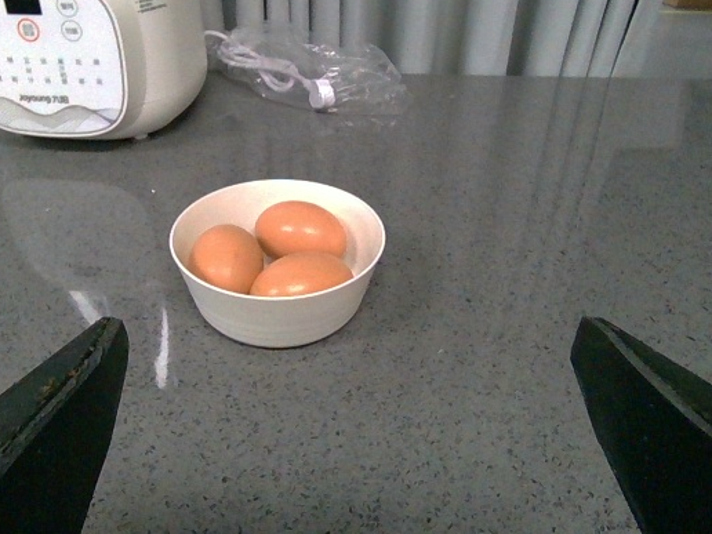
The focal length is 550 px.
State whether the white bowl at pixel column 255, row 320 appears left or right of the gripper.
The answer is left.

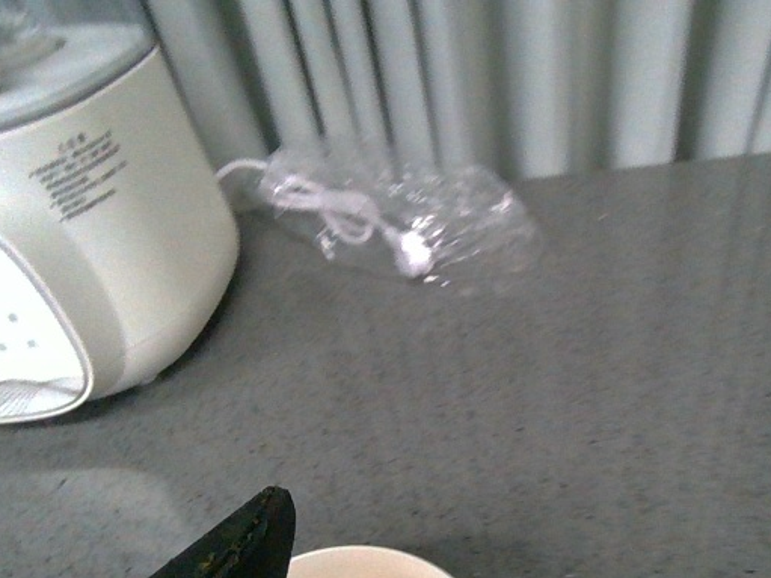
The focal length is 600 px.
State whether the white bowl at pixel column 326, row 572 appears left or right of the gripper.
The answer is left.

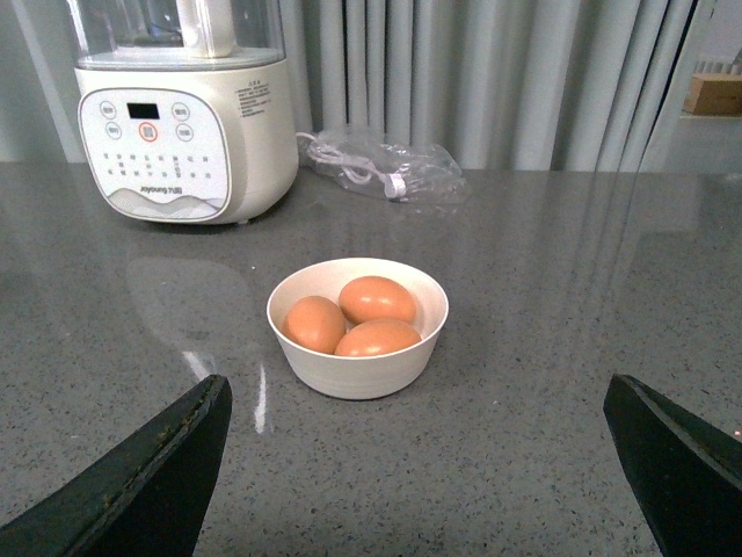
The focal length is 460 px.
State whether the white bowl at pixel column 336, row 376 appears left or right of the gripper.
The answer is left.

